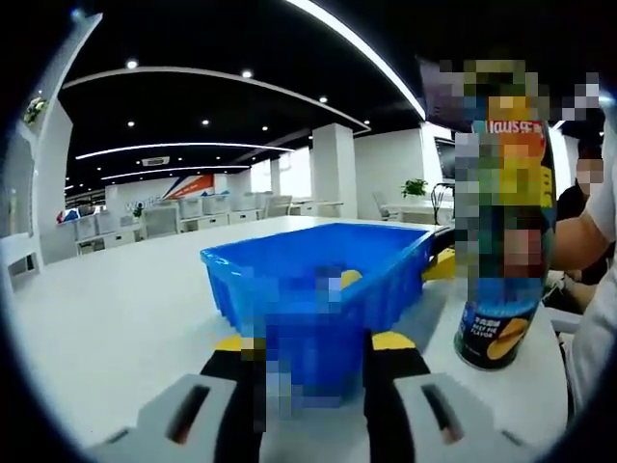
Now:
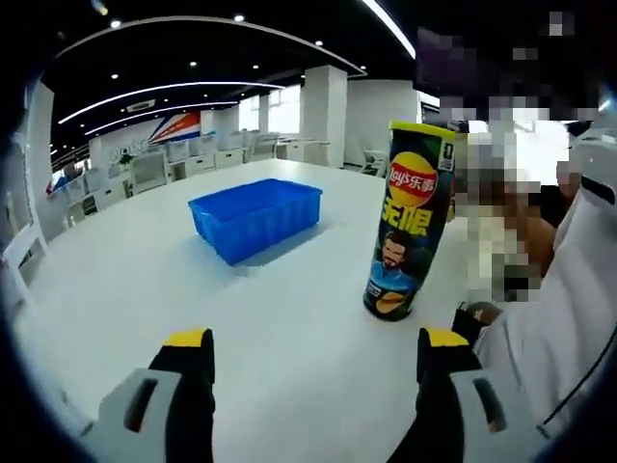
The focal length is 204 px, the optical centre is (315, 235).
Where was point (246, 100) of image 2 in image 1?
[257, 165]
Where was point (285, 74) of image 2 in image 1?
[294, 136]
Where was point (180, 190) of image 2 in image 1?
[193, 240]
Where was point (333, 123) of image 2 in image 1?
[344, 183]
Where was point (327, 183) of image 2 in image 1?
hidden
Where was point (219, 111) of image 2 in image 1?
[231, 175]
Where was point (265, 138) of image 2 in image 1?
[278, 201]
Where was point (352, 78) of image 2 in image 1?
[357, 135]
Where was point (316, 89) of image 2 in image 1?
[324, 148]
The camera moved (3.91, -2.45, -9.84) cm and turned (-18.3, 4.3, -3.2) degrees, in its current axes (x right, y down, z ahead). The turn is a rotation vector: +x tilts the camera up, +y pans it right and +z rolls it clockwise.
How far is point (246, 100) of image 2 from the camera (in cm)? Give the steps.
Same point in image 1: (257, 165)
Lens distortion: too large to triangulate
Depth by eye: about 518.5 cm
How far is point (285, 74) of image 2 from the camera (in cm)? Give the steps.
Same point in image 1: (294, 136)
Lens distortion: too large to triangulate
Depth by eye: about 399.0 cm
